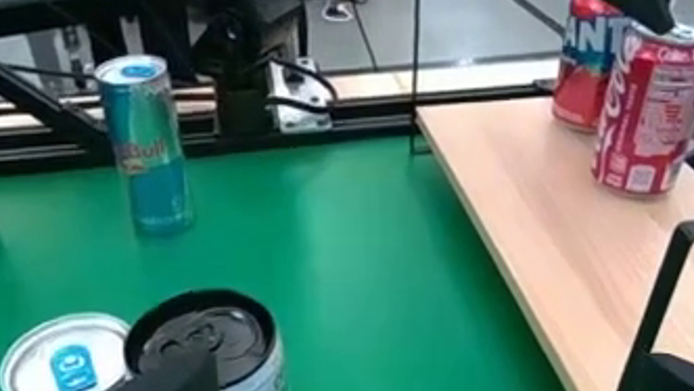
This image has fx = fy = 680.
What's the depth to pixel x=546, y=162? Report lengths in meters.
About 0.568 m.
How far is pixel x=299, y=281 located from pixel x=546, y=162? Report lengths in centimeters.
It comes to 22.9 cm.
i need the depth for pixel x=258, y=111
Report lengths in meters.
0.681 m.
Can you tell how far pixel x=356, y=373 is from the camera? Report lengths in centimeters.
I'd estimate 43.6 cm.
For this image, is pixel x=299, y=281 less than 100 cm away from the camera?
Yes.
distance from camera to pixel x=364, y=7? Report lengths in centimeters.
Approximately 379.2 cm.
